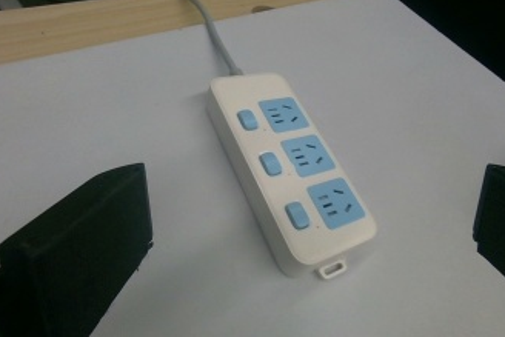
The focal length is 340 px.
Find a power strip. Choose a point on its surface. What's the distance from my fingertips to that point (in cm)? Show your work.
Where the fingertips would meet: at (310, 174), depth ≈ 11.4 cm
Power strip: at (314, 217), depth ≈ 22.4 cm
Ahead = object depth - fingertip depth = 22.4 - 11.4 = 11.0 cm
Right of the fingertips ≈ 1.2 cm
Down from the fingertips ≈ 3.6 cm
Distance = √(ahead² + right² + down²) = √(11.0² + 1.2² + 3.6²) = 11.6 cm
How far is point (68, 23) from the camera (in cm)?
32.9
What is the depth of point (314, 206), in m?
0.229
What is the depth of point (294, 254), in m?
0.204
